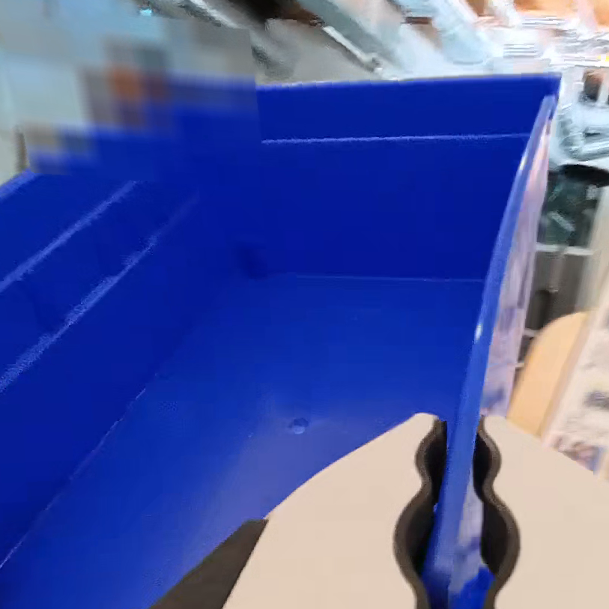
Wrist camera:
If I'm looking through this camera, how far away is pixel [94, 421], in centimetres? That's 30.3 centimetres.
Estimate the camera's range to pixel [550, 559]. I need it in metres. The depth is 0.075 metres.
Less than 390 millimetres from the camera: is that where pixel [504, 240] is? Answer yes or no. Yes
